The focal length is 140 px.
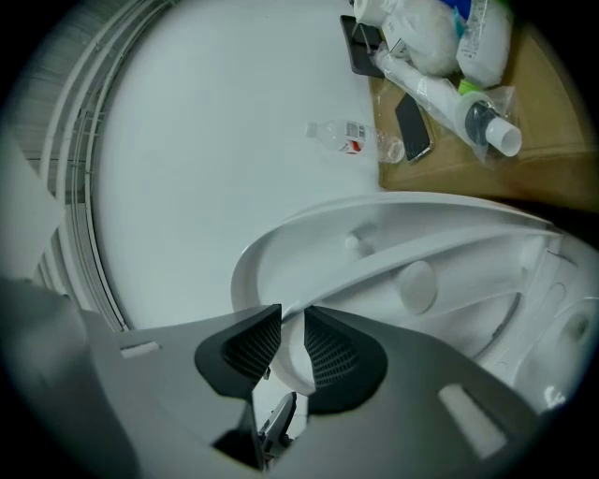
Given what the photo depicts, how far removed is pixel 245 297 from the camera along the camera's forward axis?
0.21 metres

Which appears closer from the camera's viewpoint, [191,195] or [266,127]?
[266,127]

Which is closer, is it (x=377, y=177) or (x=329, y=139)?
(x=329, y=139)

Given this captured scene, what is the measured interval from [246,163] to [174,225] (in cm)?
36.9

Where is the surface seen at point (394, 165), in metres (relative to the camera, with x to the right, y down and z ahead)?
(0.216, -0.164, 0.259)

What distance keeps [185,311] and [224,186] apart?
21.81 inches

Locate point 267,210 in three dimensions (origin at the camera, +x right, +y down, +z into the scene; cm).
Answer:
(-9.1, -8.3, 40.4)

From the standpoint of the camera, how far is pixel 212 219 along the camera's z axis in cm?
42.4

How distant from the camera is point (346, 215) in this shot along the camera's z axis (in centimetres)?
13.3

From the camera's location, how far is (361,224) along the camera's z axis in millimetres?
137

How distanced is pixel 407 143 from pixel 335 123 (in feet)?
0.47

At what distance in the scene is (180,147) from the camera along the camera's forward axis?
0.37 metres

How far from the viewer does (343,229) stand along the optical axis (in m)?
0.14

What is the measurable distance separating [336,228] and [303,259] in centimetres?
5.5

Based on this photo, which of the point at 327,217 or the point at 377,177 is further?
the point at 377,177

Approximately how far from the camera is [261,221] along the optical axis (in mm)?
413

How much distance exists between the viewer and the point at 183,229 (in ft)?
1.44
